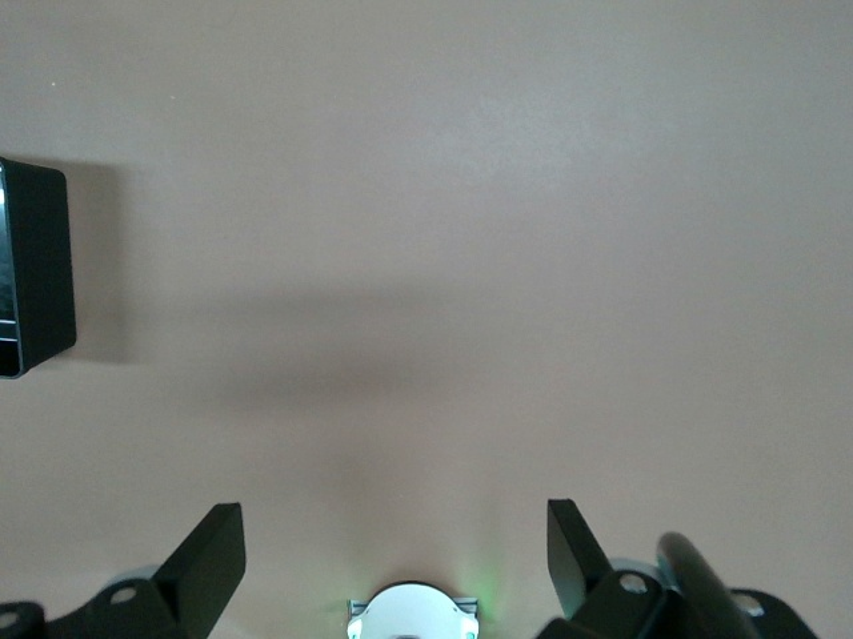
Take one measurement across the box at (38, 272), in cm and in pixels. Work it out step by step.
Real size ≈ 22.2 cm
Edge pixels: (38, 167), (38, 365)
Size in pixels = 365 - 167 = 198 px
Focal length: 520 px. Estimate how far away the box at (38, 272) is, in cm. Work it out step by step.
Distance from the camera = focal length * real size / size in pixels = 520 * 22.2 / 198 = 58.3 cm
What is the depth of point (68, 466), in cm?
70.4
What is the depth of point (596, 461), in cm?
68.6
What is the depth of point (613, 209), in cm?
61.2
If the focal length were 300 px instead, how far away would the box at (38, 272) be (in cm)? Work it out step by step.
Distance from the camera = focal length * real size / size in pixels = 300 * 22.2 / 198 = 33.6 cm
